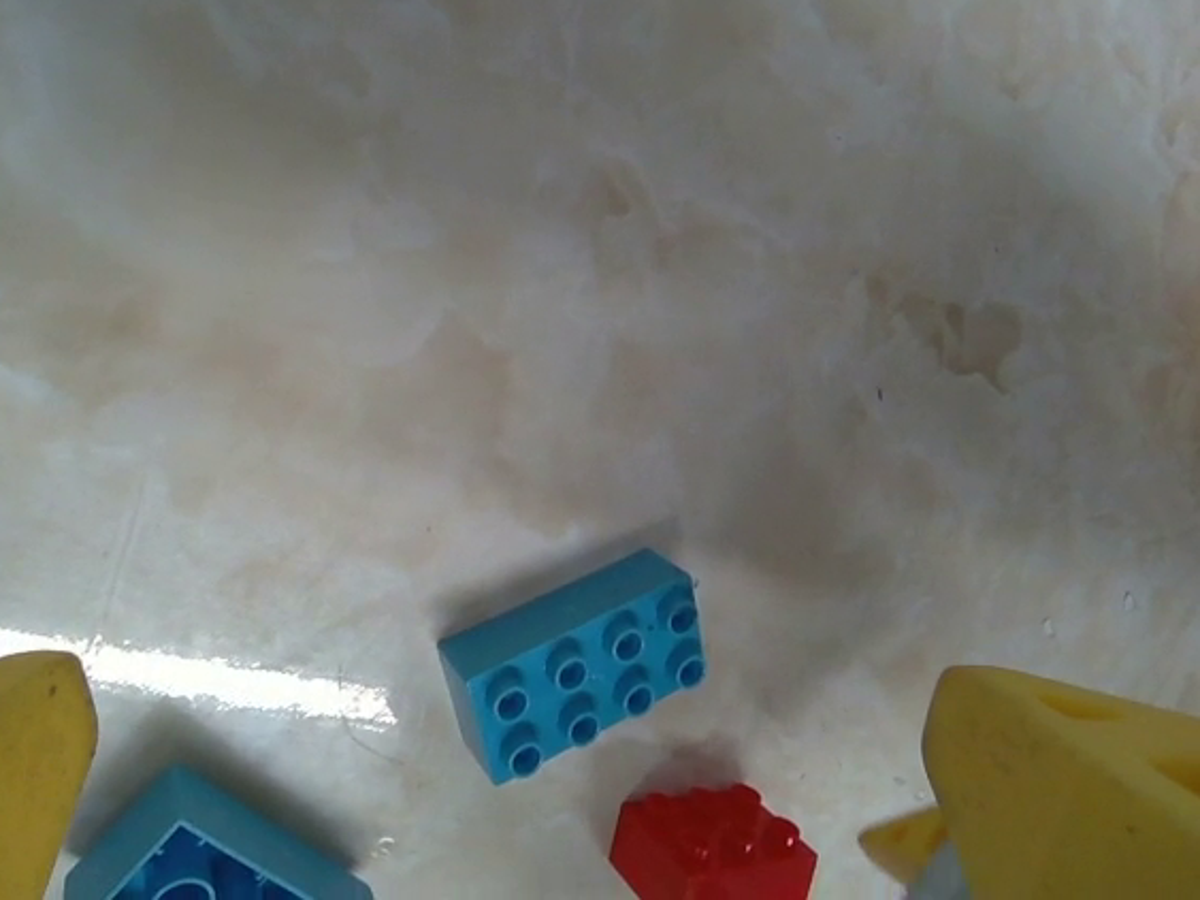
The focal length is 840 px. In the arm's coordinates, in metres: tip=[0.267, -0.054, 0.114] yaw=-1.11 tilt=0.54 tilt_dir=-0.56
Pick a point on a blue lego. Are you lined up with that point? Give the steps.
Blue lego: pixel (582, 660)
Going straight down, the gripper lands at: (299, 474)
Gap right in the image ≈ 0.060 m
Gap up in the image ≈ -0.046 m
Image right, in the arm's axes = (cos(yaw), sin(yaw)) = (cos(-1.11), sin(-1.11)) = (0.445, -0.896)
Image up, in the arm's axes = (-sin(yaw), cos(yaw)) = (0.896, 0.445)
Move = gap right * image right + gap up * image up = 0.060 * (0.445, -0.896) + (-0.046) * (0.896, 0.445) = (-0.015, -0.074) m
New position = tip + move = (0.267, -0.054) + (-0.015, -0.074) = (0.252, -0.128) m
Distance to move = sqrt((-0.015)^2 + (-0.074)^2) = 0.076 m
Lined up (within 0.02 m)? 0.076 >= 0.02, so no
